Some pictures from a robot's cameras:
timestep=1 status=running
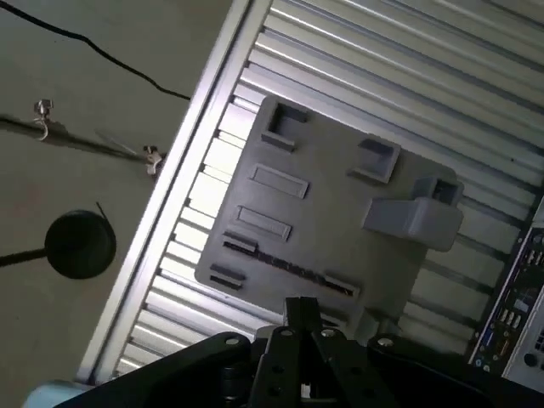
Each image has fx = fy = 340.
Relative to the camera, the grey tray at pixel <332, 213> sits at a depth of 34 cm.
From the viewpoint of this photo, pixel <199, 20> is 113 cm away.
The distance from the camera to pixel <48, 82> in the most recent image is 113 cm.
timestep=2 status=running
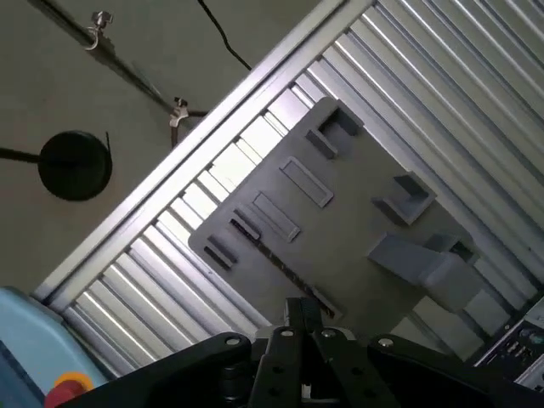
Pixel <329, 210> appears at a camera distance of 34 cm.
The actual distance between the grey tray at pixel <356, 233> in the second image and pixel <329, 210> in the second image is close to 4 cm.
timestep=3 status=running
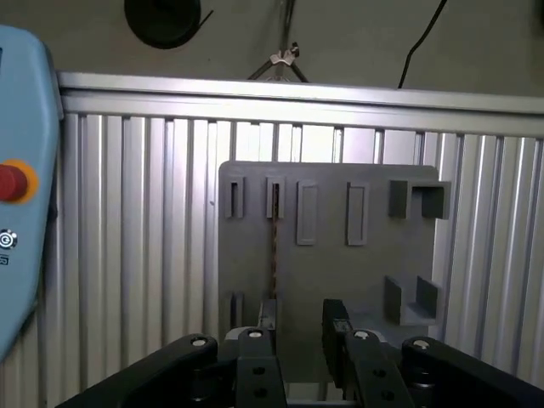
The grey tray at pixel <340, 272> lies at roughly 32 cm from the camera.
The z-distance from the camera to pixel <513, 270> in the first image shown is 34 cm.
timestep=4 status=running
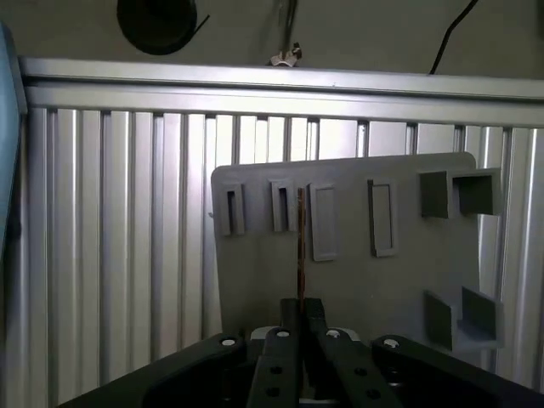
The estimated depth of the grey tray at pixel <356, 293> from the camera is 26 cm.
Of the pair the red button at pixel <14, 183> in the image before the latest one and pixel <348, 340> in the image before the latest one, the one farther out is the red button at pixel <14, 183> in the image before the latest one.
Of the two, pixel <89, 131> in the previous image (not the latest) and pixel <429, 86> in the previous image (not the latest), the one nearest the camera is pixel <89, 131> in the previous image (not the latest).
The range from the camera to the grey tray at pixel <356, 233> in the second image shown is 34 cm.
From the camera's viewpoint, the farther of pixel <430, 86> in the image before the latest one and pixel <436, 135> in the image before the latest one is pixel <430, 86> in the image before the latest one.
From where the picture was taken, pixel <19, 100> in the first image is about 114 cm away.
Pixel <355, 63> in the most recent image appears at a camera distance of 104 cm.
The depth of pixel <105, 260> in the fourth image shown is 26 cm.
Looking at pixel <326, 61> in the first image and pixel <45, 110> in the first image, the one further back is pixel <45, 110> in the first image.
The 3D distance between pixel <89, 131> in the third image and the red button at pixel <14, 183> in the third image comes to 8 cm.
